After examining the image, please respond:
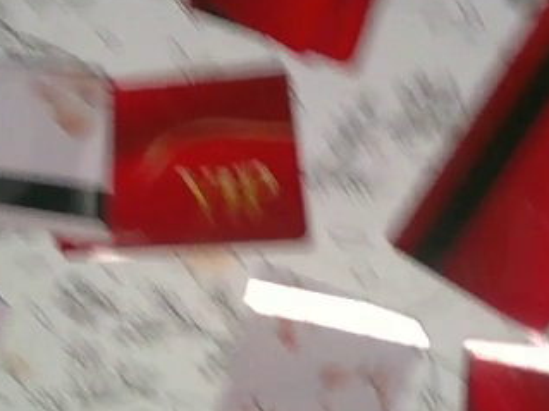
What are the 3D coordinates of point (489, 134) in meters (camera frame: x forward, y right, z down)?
(0.197, 0.059, -0.019)

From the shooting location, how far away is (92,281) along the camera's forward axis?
0.25m

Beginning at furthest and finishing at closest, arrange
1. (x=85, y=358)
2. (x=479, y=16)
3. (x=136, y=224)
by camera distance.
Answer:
(x=85, y=358), (x=136, y=224), (x=479, y=16)

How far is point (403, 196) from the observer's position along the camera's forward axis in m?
0.21

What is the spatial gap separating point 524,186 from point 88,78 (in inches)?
5.19

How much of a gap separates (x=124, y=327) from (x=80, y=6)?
104 mm

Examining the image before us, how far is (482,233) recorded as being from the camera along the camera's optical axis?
20.6 centimetres

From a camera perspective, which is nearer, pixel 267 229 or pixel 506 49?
pixel 506 49

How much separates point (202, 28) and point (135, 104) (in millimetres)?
32

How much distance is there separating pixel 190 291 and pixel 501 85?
0.11 metres

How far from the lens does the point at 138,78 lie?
22.2 cm

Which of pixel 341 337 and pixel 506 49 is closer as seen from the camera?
pixel 506 49

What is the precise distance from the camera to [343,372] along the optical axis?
231 millimetres

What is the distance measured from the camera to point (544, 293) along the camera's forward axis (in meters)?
0.21

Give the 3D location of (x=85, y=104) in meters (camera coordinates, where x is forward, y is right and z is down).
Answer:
(0.229, -0.058, -0.031)

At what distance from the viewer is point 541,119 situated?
19.2cm

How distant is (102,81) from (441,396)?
140mm

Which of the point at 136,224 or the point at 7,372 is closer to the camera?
the point at 136,224

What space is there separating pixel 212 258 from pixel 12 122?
7.7 centimetres

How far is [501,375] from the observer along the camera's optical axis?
217 millimetres

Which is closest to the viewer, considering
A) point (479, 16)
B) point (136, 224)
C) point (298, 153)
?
point (479, 16)

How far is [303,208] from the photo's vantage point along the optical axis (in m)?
0.22

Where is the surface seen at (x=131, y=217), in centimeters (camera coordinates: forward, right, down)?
(23.6, -4.4, 0.3)
